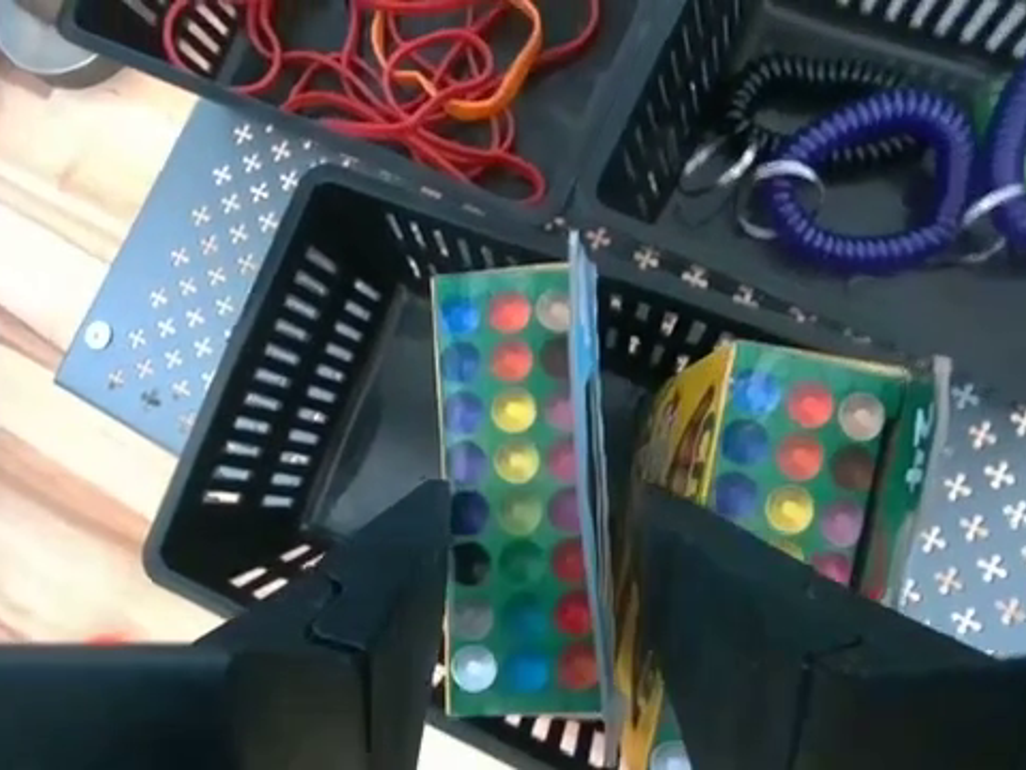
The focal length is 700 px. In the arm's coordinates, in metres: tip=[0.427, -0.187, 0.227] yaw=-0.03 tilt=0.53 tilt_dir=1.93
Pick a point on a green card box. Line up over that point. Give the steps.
Green card box: pixel (509, 463)
Going straight down, the gripper lands at: (555, 508)
Gap right in the image ≈ -0.006 m
Gap up in the image ≈ 0.007 m
Image right, in the arm's axes = (cos(yaw), sin(yaw)) = (cos(-0.03), sin(-0.03)) = (1.000, -0.030)
Image up, in the arm's axes = (-sin(yaw), cos(yaw)) = (0.030, 1.000)
Move = gap right × image right + gap up × image up = -0.006 × (1.000, -0.030) + 0.007 × (0.030, 1.000) = (-0.006, 0.007) m
New position = tip + move = (0.427, -0.187) + (-0.006, 0.007) = (0.421, -0.180) m
Distance to move = √((-0.006)² + 0.007²) = 0.009 m
Lined up already (within 0.02 m)? 0.009 < 0.02, so yes
